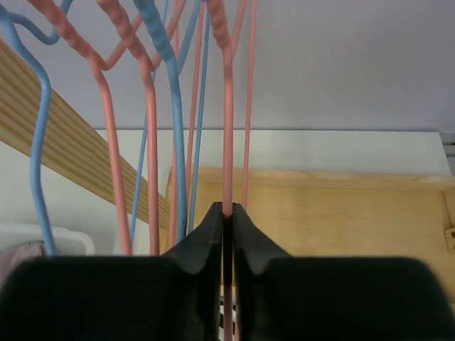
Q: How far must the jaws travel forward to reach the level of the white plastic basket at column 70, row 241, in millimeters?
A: 136 millimeters
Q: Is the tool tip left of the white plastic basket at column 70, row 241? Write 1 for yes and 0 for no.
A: 0
